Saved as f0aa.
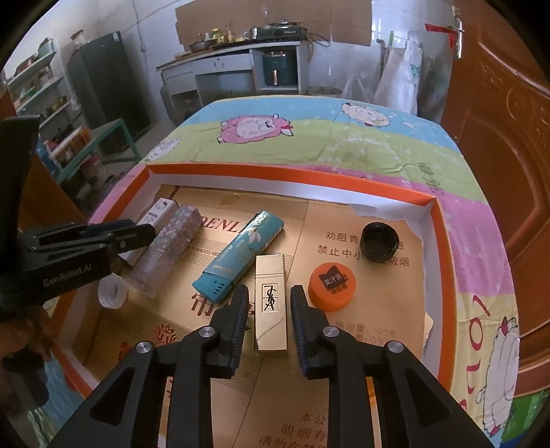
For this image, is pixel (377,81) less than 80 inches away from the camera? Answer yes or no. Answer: Yes.
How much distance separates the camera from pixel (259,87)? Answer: The z-distance from the camera to pixel (259,87) is 51.2 inches.
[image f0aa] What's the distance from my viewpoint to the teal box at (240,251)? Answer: The photo places the teal box at (240,251) at a depth of 5.7 inches.
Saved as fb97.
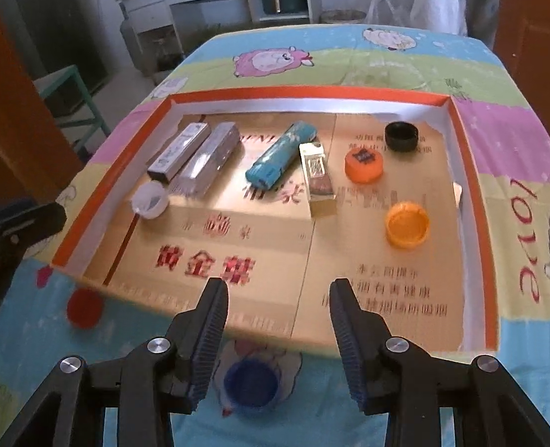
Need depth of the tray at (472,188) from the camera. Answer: The depth of the tray at (472,188) is 7.0 inches.
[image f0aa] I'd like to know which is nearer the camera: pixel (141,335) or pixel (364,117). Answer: In the depth comparison of pixel (141,335) and pixel (364,117), the closer one is pixel (141,335).
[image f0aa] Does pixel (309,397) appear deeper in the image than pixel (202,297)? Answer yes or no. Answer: No.
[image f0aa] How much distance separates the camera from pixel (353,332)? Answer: The range from the camera to pixel (353,332) is 4.5 inches.
